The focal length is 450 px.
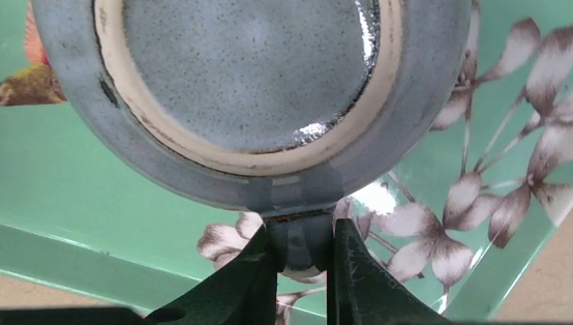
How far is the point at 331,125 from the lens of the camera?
0.327 ft

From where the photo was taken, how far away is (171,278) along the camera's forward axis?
21.3cm

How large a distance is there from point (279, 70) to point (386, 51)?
0.023 metres

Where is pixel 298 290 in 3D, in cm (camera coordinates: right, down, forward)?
(0.3, 2.7, 9.5)

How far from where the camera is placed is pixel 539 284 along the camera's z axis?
0.701 feet

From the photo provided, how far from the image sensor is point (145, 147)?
107 millimetres

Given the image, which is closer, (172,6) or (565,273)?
(172,6)

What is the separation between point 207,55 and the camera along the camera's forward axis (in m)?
0.095

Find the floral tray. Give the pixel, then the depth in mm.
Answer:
[16,181], 197 mm

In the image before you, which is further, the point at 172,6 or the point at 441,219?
the point at 441,219

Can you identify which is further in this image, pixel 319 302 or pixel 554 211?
pixel 554 211

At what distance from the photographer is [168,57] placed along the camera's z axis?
0.096m

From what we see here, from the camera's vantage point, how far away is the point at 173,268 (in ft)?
0.701

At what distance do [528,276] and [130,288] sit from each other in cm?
19.0

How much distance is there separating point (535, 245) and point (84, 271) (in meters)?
0.198

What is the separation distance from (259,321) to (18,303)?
0.683ft

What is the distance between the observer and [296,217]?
0.387 ft

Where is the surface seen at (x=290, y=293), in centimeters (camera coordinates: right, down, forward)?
(0.1, 2.5, 8.7)
